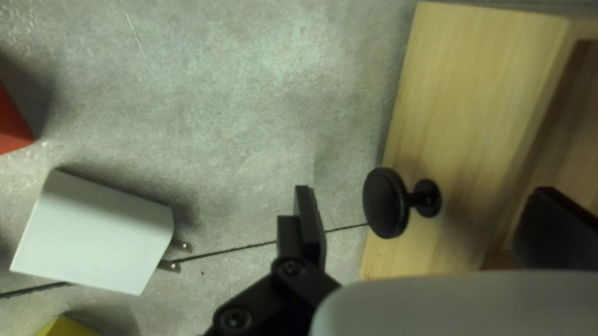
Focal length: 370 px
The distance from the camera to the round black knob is 164 millimeters.
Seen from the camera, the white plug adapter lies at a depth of 146 millimeters.
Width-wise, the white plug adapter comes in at 52 millimeters.
